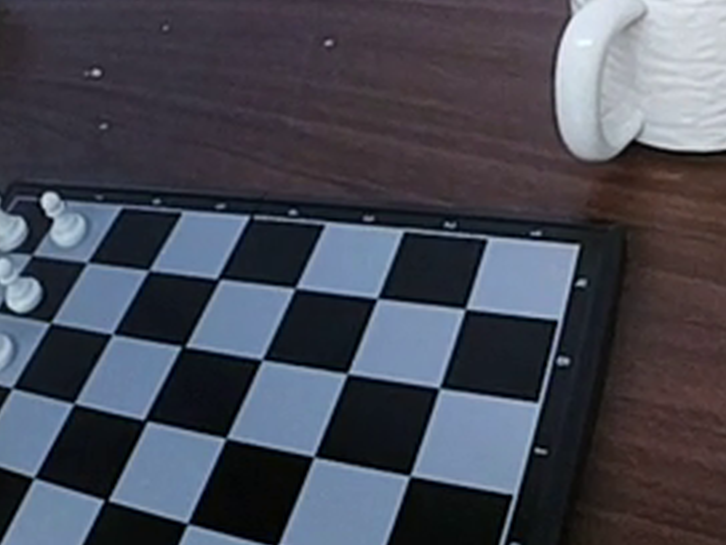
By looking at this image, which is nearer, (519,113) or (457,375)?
(457,375)

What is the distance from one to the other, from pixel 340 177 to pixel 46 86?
0.715 feet

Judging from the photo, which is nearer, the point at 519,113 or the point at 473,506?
the point at 473,506

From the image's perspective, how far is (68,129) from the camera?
1.511 feet

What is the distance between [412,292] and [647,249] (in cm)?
8.8

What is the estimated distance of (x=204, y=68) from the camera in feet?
1.521

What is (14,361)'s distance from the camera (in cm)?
33.4

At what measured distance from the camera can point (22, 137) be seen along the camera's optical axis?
18.39 inches

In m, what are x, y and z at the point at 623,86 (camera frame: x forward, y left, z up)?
(0.316, -0.095, 0.067)

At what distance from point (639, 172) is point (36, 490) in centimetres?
25.4

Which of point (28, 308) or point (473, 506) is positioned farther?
point (28, 308)

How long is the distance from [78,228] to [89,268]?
2.3 centimetres

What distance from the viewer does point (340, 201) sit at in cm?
37.3

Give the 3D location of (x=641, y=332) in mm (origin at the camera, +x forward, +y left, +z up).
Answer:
(297, -94, -20)

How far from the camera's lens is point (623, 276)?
1.010 feet

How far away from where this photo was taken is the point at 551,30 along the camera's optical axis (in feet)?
1.367

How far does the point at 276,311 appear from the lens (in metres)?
0.319

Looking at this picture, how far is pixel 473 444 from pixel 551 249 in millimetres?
79

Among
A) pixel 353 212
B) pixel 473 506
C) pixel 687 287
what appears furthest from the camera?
pixel 353 212

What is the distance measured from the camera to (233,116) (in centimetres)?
42.9

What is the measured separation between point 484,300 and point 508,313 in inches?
0.41

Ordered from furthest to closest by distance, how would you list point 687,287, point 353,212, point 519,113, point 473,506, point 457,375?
point 519,113
point 353,212
point 687,287
point 457,375
point 473,506

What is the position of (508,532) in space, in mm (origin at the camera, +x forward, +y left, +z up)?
(246, -41, -73)
